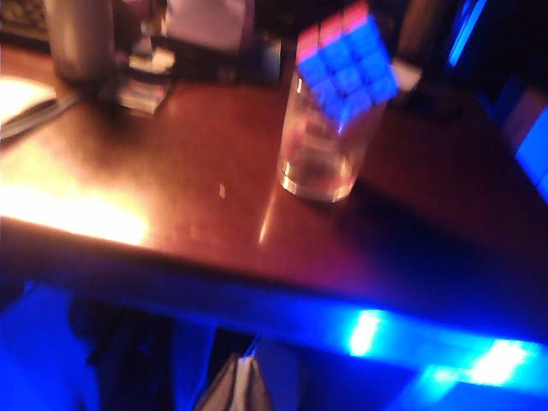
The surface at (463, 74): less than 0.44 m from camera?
no
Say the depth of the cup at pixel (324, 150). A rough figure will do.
0.31 m from the camera.
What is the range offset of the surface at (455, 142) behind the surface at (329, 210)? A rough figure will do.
My estimate is 0.15 m.
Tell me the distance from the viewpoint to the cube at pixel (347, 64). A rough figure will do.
About 0.28 m from the camera.
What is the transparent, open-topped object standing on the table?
It is a clear drinking glass.
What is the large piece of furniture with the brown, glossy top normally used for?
Supporting objects or working at
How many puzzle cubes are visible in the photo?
There is one puzzle cube visible.
